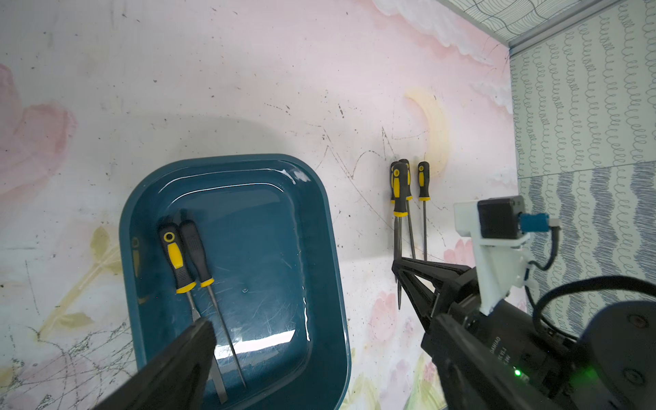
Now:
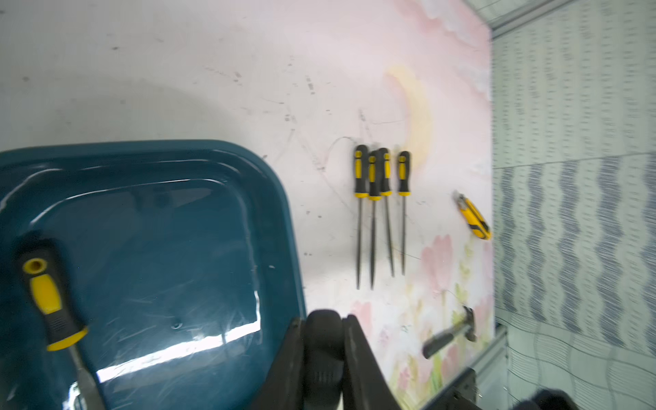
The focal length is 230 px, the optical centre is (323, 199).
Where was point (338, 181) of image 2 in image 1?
[364, 187]
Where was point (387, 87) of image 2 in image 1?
[406, 108]
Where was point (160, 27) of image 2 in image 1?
[239, 79]
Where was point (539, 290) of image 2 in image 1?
[577, 302]
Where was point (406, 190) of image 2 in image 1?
[426, 195]
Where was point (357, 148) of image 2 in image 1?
[380, 159]
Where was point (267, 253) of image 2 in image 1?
[310, 240]
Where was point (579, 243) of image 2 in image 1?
[617, 252]
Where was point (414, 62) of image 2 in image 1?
[431, 84]
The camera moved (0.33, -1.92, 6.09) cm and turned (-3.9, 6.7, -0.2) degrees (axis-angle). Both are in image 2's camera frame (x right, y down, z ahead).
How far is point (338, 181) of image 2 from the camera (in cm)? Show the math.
Same point in image 1: (364, 187)
Lens distortion: small
Corrected for the turn = (364, 187) rotated by (3.9, -6.7, 0.2) degrees = (337, 172)
Shift in y = 172 - 181 = -9 px, too small to triangulate
Estimated depth ~ 28.6 cm
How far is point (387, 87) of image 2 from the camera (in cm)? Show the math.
Same point in image 1: (406, 108)
Lens distortion: small, but non-square pixels can throw off triangulation
Estimated depth ~ 34.2 cm
